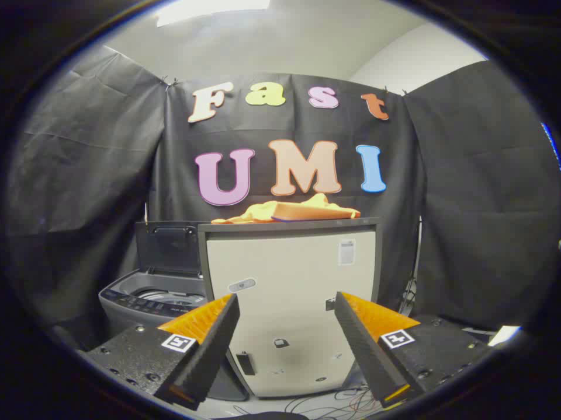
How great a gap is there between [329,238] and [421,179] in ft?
3.192

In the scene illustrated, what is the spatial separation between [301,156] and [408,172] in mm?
618

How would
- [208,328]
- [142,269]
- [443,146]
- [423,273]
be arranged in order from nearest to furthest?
[208,328] < [142,269] < [443,146] < [423,273]

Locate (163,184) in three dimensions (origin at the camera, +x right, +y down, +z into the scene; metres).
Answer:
(-0.593, -0.152, 0.833)

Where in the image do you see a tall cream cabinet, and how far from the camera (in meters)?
(291, 303), 0.344 meters

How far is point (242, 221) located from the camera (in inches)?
15.41

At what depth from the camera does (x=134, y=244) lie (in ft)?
2.253

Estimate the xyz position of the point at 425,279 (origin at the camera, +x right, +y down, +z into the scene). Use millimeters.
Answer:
(905, 497, 872)

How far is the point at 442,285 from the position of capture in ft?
2.432

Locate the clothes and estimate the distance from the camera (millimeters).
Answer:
[286,212], 350 millimeters

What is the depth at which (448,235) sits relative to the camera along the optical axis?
2.471 ft

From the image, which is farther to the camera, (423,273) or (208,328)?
(423,273)

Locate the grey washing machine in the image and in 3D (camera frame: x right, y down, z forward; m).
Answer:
(145,300), at (-0.466, 0.341, 0.453)

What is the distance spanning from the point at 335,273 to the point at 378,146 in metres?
0.891

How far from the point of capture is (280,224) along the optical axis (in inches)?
13.79

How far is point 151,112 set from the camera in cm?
71.4

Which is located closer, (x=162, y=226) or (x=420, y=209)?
(x=162, y=226)

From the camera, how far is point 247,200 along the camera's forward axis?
2.896 feet

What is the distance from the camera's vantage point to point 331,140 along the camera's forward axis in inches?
35.19

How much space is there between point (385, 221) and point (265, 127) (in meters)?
0.832
